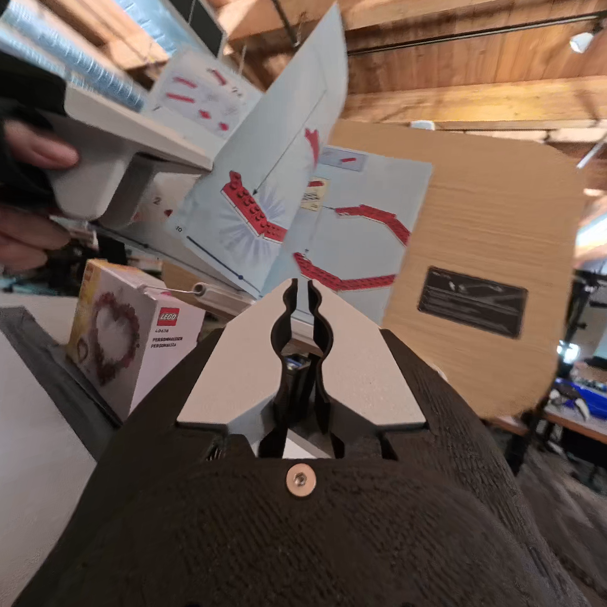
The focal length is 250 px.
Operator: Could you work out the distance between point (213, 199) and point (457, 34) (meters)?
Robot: 3.319m.
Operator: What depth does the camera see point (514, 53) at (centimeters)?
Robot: 224.4cm.
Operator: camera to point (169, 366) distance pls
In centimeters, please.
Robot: 28.7cm.
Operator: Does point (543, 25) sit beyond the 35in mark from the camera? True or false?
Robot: True.
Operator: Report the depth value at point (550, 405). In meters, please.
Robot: 1.138m.
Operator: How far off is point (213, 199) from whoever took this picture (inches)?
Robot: 6.0in.
